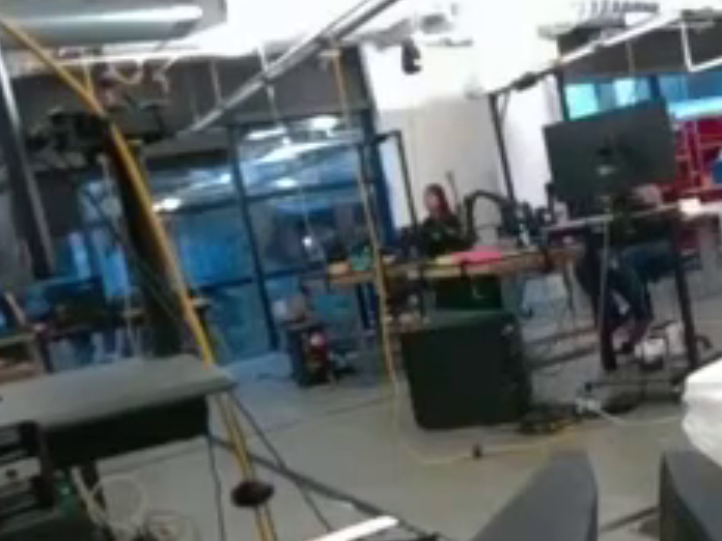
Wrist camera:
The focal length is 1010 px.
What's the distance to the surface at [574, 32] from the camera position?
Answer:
557 cm.
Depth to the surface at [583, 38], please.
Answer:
555 cm.
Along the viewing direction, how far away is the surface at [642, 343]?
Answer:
494 cm.
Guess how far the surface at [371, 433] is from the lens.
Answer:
515 cm.
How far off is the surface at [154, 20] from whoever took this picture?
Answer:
563 cm.
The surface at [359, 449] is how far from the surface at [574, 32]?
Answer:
258 cm.
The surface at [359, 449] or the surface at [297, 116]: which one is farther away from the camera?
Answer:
The surface at [297, 116].
